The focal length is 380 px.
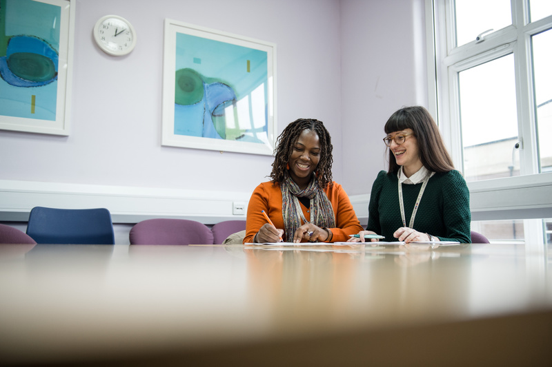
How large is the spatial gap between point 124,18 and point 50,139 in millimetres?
1028

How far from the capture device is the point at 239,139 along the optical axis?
3.09m

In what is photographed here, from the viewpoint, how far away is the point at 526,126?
231 cm

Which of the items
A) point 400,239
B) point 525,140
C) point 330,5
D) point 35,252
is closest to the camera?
point 35,252

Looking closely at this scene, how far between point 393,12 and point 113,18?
2181 mm

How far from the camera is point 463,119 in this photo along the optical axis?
9.11 feet

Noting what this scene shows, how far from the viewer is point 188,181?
115 inches

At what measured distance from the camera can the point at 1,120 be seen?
7.84 ft

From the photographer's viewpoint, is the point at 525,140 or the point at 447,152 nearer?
the point at 447,152

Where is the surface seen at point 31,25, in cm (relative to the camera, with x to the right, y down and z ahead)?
(-163, -105, 251)

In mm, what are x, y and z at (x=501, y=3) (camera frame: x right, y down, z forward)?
(1495, -1196, 2496)

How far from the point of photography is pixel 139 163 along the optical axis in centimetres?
277

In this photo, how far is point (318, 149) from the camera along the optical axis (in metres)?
1.88

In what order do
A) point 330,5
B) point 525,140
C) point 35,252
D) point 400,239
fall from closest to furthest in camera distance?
point 35,252, point 400,239, point 525,140, point 330,5

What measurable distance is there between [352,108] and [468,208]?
6.93ft

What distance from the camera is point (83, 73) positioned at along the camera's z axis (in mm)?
2654

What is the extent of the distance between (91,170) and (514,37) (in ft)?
9.57

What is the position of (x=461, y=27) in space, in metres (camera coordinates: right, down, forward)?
(1.37, -1.16, 2.80)

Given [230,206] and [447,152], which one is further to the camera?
[230,206]

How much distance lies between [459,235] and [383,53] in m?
2.18

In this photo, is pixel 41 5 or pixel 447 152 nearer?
pixel 447 152

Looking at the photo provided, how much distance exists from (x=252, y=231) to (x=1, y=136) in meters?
1.89

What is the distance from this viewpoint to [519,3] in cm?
235
